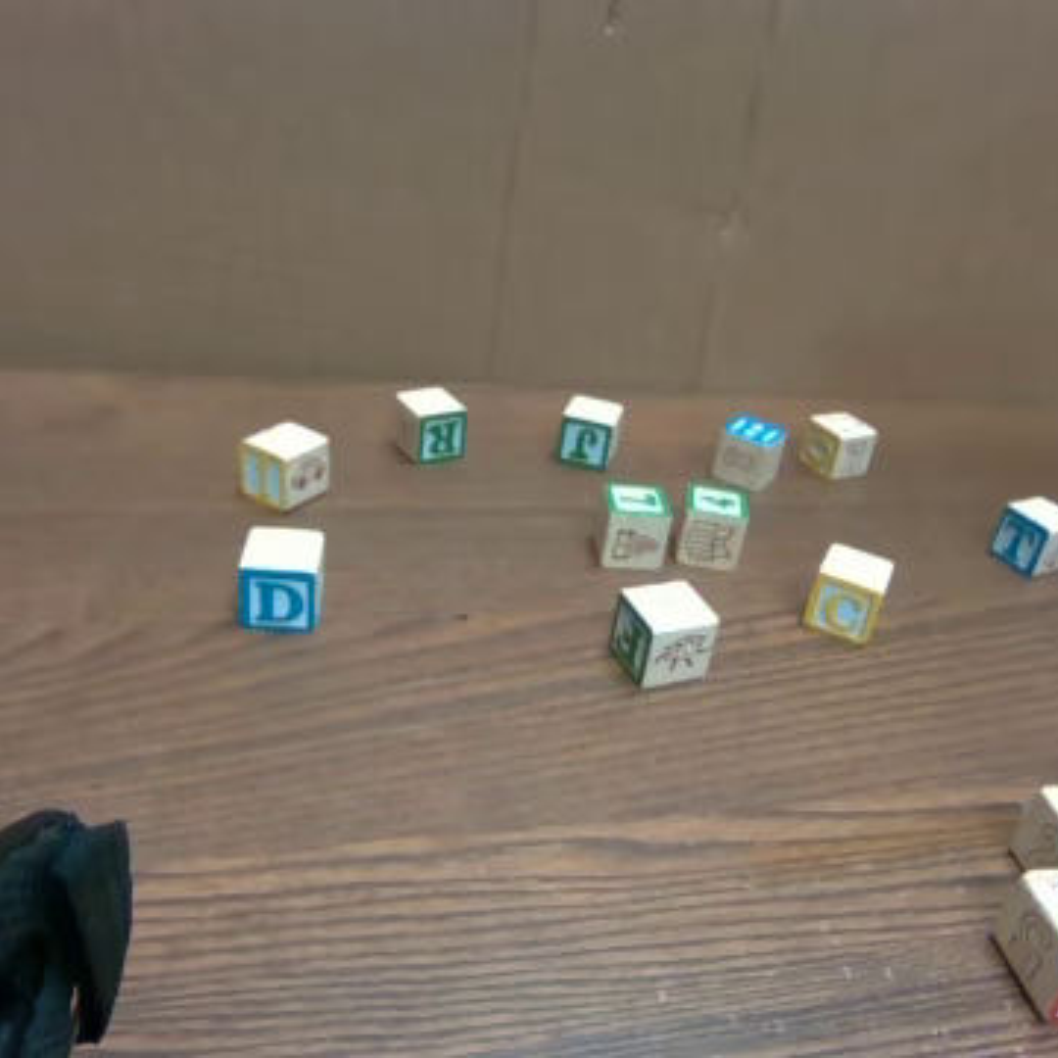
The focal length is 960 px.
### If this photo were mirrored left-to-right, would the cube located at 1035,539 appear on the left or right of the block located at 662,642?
left

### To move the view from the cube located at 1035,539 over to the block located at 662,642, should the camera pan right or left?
left

